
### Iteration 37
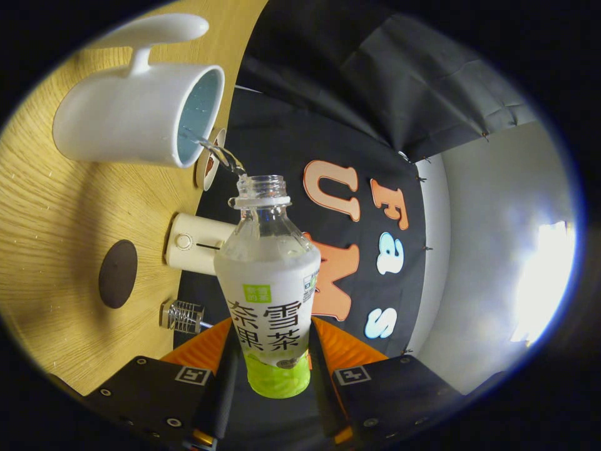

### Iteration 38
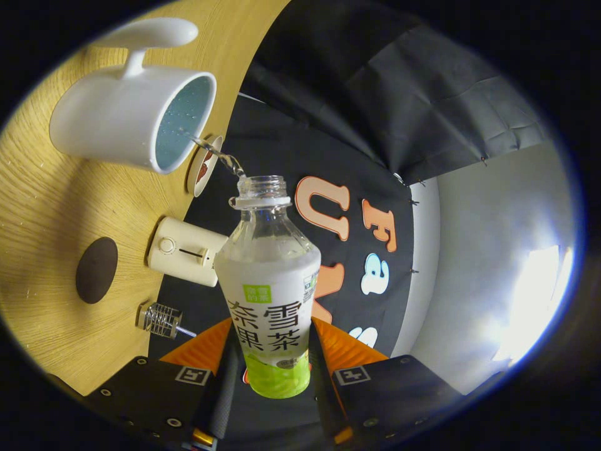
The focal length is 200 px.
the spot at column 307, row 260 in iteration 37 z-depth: 4 in.
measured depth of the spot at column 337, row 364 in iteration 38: 3 in.
